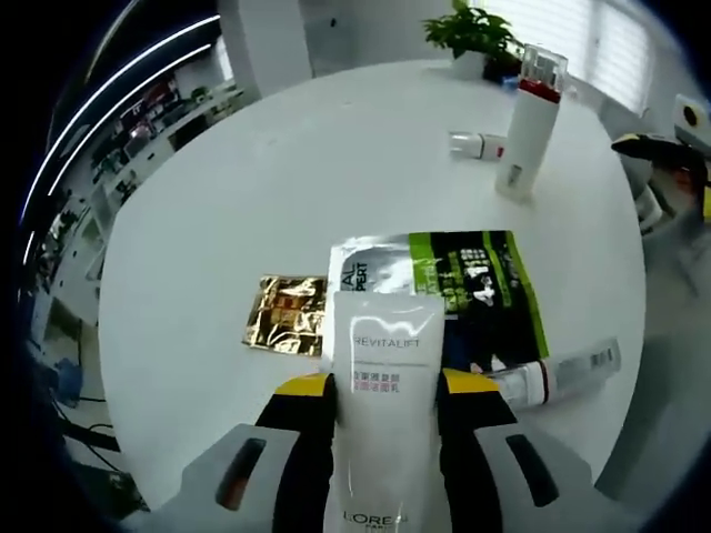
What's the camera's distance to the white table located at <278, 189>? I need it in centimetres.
about 25.3 cm

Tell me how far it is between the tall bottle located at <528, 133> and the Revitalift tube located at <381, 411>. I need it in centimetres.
about 23.2 cm

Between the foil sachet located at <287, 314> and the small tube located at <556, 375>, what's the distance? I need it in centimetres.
about 18.7 cm

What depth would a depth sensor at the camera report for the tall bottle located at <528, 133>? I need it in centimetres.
about 14.7 cm

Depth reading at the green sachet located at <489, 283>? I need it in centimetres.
about 16.3 cm

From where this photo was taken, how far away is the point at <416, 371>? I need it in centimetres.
about 10.0 cm

